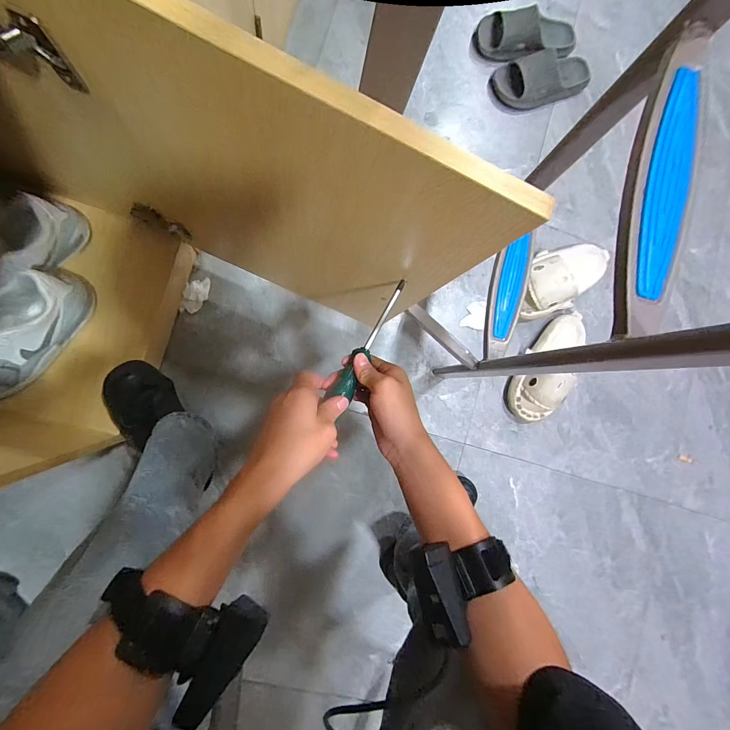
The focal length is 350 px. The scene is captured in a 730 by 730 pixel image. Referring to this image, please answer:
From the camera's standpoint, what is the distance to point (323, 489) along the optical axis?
2.513 feet

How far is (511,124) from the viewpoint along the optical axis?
0.86 meters

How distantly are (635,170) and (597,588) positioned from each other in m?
0.96

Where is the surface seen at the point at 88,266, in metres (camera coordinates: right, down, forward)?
(-0.489, -0.174, 0.596)

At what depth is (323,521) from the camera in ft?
2.50

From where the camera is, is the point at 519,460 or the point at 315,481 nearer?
the point at 315,481

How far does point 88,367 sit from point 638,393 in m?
1.21

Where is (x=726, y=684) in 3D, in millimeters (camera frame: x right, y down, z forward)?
(899, 796, 896)

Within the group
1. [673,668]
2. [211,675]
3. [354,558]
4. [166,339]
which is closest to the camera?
[211,675]

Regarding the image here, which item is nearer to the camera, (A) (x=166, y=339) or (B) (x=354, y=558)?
(A) (x=166, y=339)

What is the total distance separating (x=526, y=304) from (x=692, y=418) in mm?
574

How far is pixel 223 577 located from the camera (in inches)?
10.31

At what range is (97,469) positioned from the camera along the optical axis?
677 millimetres

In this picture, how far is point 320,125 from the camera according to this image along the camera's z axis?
0.724 feet

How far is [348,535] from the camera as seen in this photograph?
77.5 cm

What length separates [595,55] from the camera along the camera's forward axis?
89.6 cm

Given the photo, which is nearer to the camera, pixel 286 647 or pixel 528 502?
pixel 286 647

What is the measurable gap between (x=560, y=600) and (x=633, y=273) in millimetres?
880

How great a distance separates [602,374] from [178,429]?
0.94m

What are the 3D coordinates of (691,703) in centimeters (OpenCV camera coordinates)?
(80.1, 83.2, 88.3)

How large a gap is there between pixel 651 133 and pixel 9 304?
0.83 m

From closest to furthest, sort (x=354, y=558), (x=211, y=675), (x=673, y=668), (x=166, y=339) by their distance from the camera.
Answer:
1. (x=211, y=675)
2. (x=166, y=339)
3. (x=354, y=558)
4. (x=673, y=668)

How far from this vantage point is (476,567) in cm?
30.1
